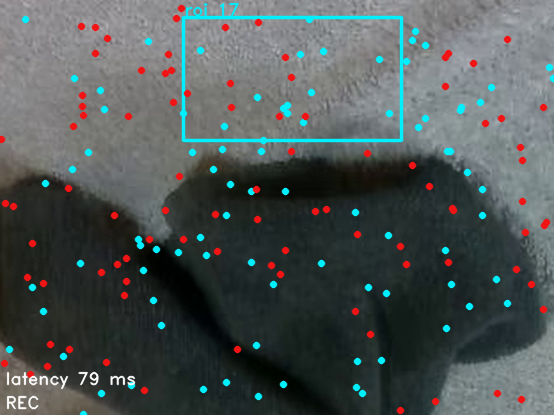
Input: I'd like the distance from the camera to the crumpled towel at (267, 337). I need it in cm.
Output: approx. 45.0 cm
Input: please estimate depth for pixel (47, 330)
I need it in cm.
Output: approx. 43.2 cm
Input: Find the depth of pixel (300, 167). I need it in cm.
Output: approx. 42.9 cm
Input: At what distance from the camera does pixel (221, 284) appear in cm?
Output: approx. 45.0 cm
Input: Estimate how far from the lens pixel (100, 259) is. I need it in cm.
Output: approx. 43.8 cm
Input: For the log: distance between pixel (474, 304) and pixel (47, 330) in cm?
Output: approx. 17.2 cm
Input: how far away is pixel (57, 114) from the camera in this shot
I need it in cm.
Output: approx. 43.9 cm
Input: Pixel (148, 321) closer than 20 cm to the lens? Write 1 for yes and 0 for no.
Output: 0
